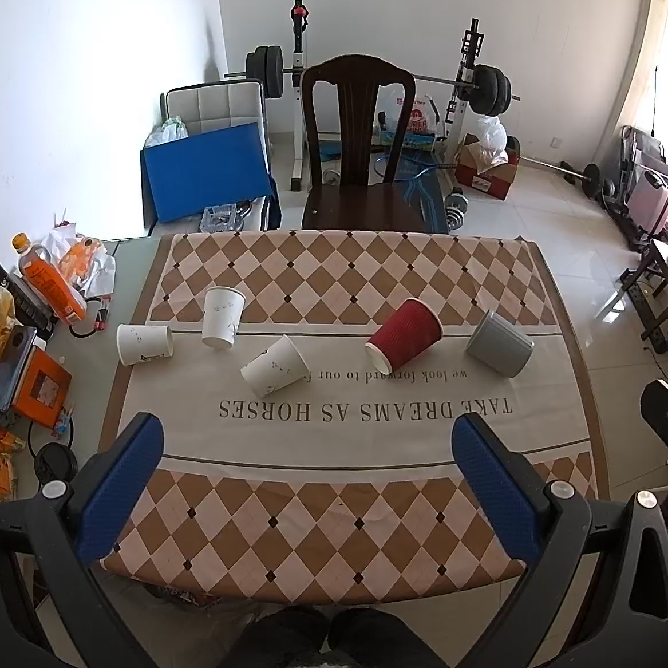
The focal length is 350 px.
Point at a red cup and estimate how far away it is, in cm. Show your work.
Pixel: (415, 325)
Edges: (386, 321), (419, 354)
Apparent size = √((419 − 386)² + (354 − 321)²) = 47 px
Physical size ≈ 7.5 cm
Depth = focal length × physical size ÷ apparent size = 350 × 7.5 ÷ 47 = 55.9 cm
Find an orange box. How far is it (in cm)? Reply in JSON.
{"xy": [498, 178], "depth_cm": 190.1}
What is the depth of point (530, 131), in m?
2.062
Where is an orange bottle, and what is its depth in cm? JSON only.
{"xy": [37, 266], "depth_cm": 49.7}
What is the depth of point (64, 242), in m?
0.675
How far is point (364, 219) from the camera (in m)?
1.303
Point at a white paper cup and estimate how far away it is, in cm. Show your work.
Pixel: (279, 367)
Edges: (251, 387), (299, 353)
Apparent size = √((299 − 251)² + (387 − 353)²) = 59 px
Physical size ≈ 8.9 cm
Depth = focal length × physical size ÷ apparent size = 350 × 8.9 ÷ 59 = 52.8 cm
